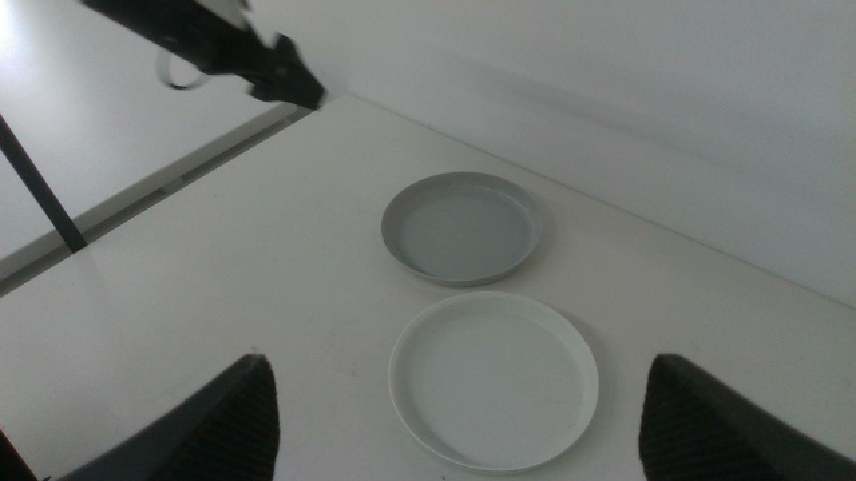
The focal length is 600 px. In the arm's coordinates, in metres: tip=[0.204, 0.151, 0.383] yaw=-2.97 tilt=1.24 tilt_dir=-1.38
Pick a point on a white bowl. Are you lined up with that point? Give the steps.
White bowl: pixel (494, 381)
Going straight down, the gripper lands: below the picture
Offset right in the picture ≈ 0.034 m
Offset up in the picture ≈ 0.279 m
Picture right, in the arm's axes = (cos(yaw), sin(yaw)) = (cos(-2.97), sin(-2.97)) = (-0.985, -0.171)
Picture up, in the arm's axes = (-sin(yaw), cos(yaw)) = (0.171, -0.985)
Move = offset right × picture right + offset up × picture up = 0.034 × (-0.985, -0.171) + 0.279 × (0.171, -0.985) = (0.014, -0.281) m
Target = tip + move = (0.204, 0.151) + (0.014, -0.281) = (0.218, -0.130) m
Distance to move = √(0.014² + (-0.281)²) = 0.281 m
Lined up (within 0.02 m)? 0.281 ≥ 0.02, so no
